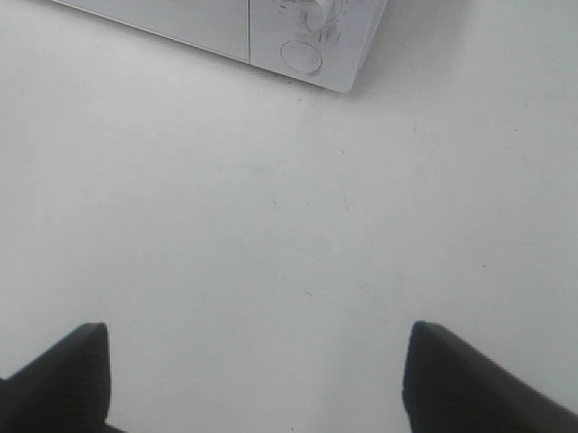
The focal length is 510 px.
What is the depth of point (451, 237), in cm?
41.5
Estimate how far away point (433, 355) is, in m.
0.104
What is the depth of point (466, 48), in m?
0.489
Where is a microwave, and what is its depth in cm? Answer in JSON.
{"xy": [315, 41], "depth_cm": 40.4}
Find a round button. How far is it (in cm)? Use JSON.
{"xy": [302, 56], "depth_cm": 42.6}
